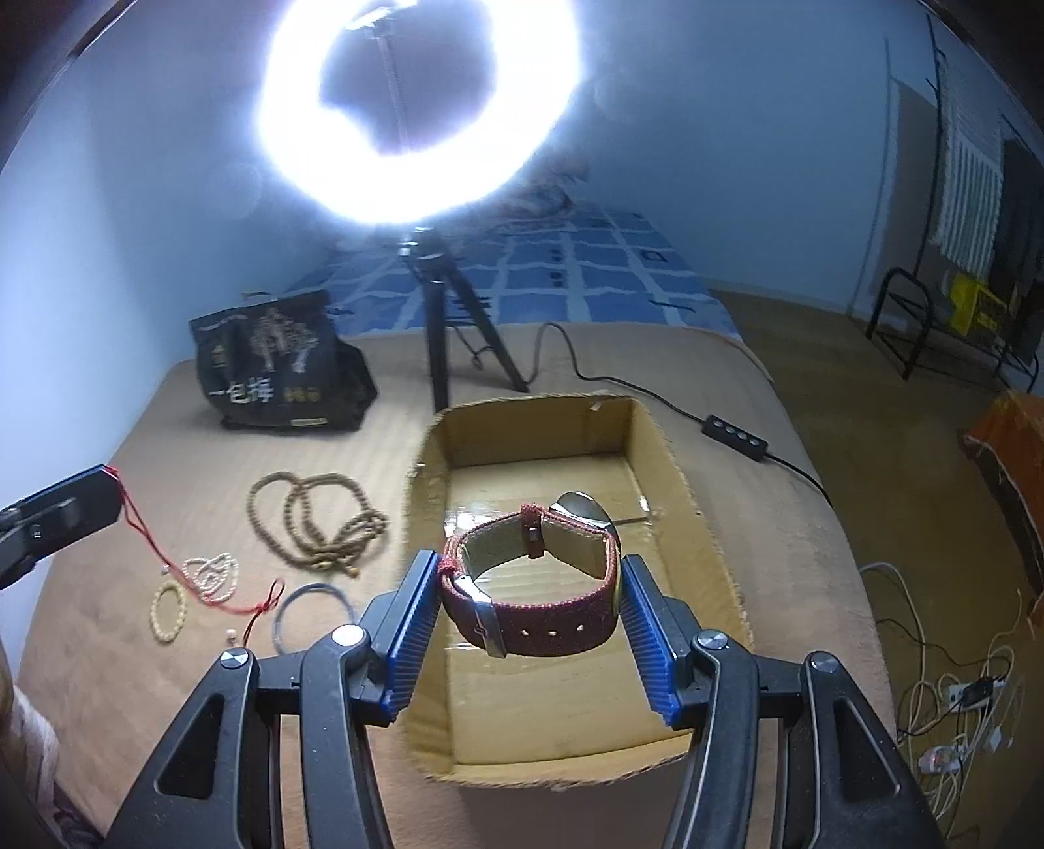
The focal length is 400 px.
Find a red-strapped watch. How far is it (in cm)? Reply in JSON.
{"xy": [578, 531], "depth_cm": 12.4}
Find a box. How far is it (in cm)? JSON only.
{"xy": [483, 720], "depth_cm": 20.0}
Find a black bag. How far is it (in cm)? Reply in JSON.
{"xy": [273, 364], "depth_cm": 37.2}
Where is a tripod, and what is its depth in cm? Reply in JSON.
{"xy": [425, 251], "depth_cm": 31.5}
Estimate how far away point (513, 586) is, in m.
0.268
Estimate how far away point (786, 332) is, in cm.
125.8
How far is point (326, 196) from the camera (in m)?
0.268
